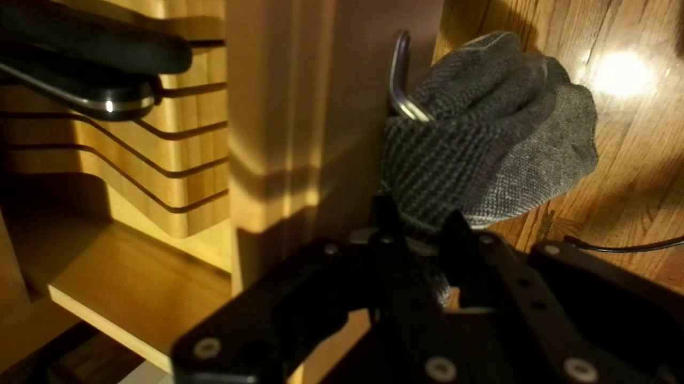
**Question:** Is pixel column 523, row 29 farther from the camera than pixel column 421, row 223, or is it the other way around?
**Answer:** pixel column 523, row 29

**Question:** Is pixel column 264, row 157 farther from the camera than the handle at column 398, row 74, or is it the other way around?
**Answer:** the handle at column 398, row 74

**Question:** Is pixel column 282, row 252 farther from the camera than pixel column 595, row 16, or is it the other way around?
**Answer:** pixel column 595, row 16

**Question:** Is pixel column 620, row 228 farther from the camera than the gray towel at column 481, row 138, or is it the other way around?
**Answer:** pixel column 620, row 228

**Question:** How much distance separates the camera from pixel column 641, row 215 (metres)?
**Answer:** approximately 0.832m

**Question:** Based on this photo, what's the distance between pixel column 523, row 29 and the gray towel at column 481, row 138 (metres)?
**Answer:** approximately 0.797m

**Question:** Based on this photo, what's the distance between pixel column 641, row 215 and the handle at column 398, row 74 (metres)?
**Answer:** approximately 0.911m

